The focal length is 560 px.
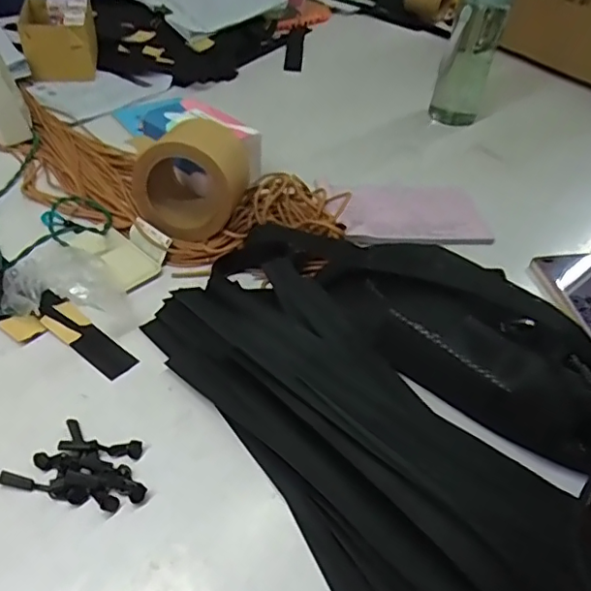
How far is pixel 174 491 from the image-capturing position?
39.4 centimetres

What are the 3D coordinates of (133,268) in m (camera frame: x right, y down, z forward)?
(-0.165, -0.027, 0.563)

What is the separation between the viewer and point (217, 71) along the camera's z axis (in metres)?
0.932

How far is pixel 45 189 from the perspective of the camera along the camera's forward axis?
2.124ft

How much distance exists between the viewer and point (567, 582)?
368 millimetres

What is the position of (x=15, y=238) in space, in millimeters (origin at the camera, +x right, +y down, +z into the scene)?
(-292, -59, 570)

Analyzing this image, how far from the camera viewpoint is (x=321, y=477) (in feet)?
1.300

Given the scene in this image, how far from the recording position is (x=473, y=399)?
454mm

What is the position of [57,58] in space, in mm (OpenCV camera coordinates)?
(-349, -347, 822)

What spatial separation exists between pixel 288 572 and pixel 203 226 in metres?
0.350

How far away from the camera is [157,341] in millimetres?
491

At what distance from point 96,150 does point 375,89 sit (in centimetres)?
43.7

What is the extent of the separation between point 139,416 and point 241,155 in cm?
28.2

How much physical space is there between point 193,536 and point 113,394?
0.453ft

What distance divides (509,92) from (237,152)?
570mm

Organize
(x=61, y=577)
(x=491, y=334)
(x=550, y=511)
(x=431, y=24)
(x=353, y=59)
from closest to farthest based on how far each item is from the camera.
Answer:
(x=61, y=577), (x=550, y=511), (x=491, y=334), (x=353, y=59), (x=431, y=24)

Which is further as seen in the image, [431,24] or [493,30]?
[431,24]

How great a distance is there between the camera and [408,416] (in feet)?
1.487

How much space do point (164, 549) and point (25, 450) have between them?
0.434ft

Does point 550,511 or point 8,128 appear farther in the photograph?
point 8,128

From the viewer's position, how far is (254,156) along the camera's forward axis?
67.3 centimetres

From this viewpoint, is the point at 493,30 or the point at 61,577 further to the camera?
the point at 493,30

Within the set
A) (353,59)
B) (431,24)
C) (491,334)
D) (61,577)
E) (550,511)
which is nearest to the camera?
(61,577)
